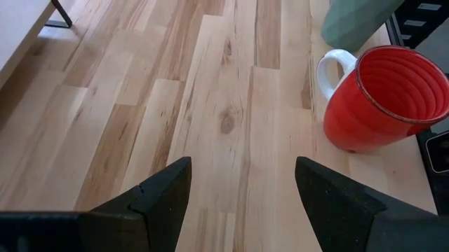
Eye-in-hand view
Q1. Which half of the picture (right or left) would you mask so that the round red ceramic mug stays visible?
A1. Left.

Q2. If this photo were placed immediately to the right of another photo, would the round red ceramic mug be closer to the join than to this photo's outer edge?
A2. No.

